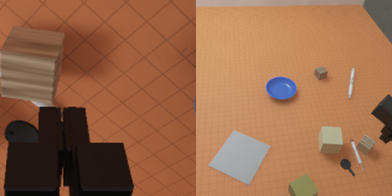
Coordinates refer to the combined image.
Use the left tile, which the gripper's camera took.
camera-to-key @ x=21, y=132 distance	264 mm
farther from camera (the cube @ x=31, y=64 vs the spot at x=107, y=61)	The spot at x=107, y=61
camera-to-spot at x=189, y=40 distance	215 mm
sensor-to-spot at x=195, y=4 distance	202 mm
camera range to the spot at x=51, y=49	200 mm
